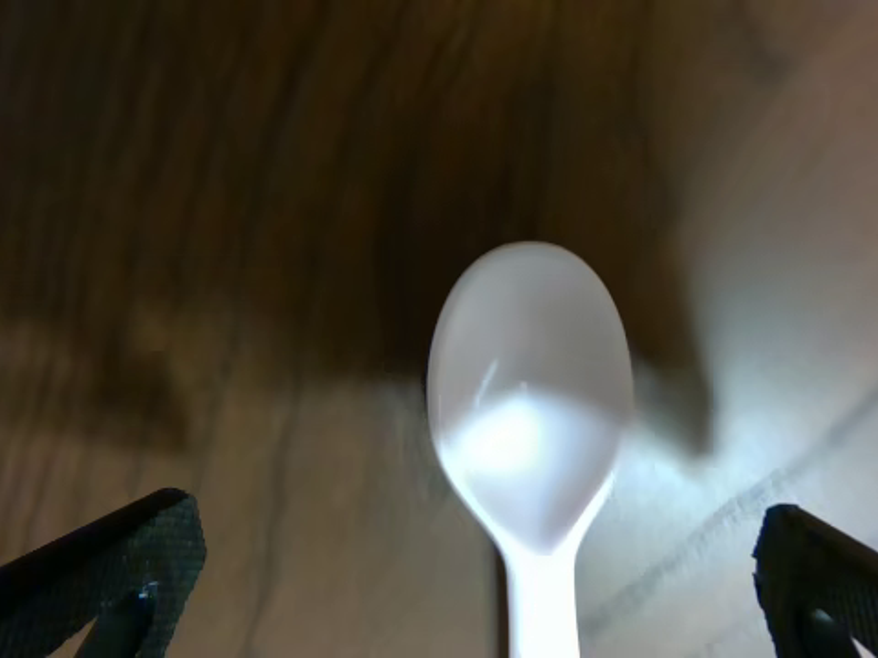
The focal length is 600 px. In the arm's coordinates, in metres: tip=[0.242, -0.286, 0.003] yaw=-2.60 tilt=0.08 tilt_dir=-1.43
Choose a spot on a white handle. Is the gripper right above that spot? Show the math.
White handle: pixel (542, 596)
Where the gripper would land: (471, 519)
Offset right in the image ≈ 0.014 m
Offset up in the image ≈ -0.020 m
Image right, in the arm's axes = (cos(yaw), sin(yaw)) = (cos(-2.60), sin(-2.60)) = (-0.857, -0.516)
Image up, in the arm's axes = (-sin(yaw), cos(yaw)) = (0.516, -0.857)
Move = offset right * image right + offset up * image up = 0.014 * (-0.857, -0.516) + (-0.020) * (0.516, -0.857) = (-0.022, 0.010) m
New position = tip + move = (0.242, -0.286) + (-0.022, 0.010) = (0.220, -0.276) m
Distance to move = sqrt((-0.022)^2 + 0.010^2) = 0.024 m
Lined up (within 0.02 m)? 0.024 >= 0.02, so no
